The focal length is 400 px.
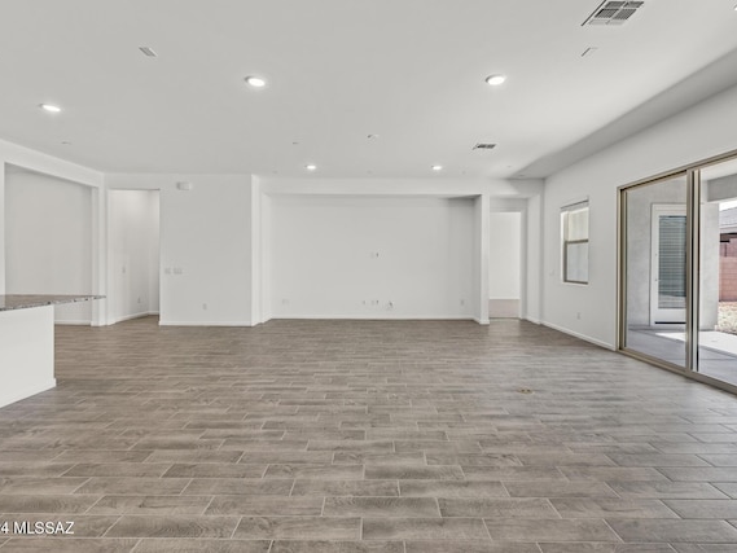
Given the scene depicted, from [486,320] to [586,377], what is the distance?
13.1 ft

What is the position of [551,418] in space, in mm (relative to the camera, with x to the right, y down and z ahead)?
(1468, 1143, 3161)

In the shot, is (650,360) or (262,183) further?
(262,183)

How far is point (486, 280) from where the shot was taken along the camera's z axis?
8423mm

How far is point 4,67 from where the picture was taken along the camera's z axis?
3.70 meters

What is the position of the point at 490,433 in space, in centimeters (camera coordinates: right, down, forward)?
(89, 115, 290)

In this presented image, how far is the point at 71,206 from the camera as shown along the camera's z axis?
8.14 m

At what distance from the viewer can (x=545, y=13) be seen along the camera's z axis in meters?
2.79

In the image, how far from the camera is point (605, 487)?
217 cm

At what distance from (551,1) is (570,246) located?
5448 millimetres

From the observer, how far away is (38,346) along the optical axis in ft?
12.8

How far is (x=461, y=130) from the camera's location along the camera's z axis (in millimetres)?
5278

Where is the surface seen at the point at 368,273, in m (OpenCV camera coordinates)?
(0.01, -0.06, 9.23)

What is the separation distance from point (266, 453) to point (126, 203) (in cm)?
824

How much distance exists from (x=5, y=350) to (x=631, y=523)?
4787 mm

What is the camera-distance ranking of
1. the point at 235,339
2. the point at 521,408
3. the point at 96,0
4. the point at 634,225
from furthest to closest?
the point at 634,225
the point at 235,339
the point at 521,408
the point at 96,0

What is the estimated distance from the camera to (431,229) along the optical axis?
30.0 ft

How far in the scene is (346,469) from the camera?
239 cm

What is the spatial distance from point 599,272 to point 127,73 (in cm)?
659

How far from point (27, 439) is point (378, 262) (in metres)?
7.05

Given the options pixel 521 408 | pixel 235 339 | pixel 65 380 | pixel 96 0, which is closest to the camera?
pixel 96 0

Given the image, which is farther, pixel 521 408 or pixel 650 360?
pixel 650 360
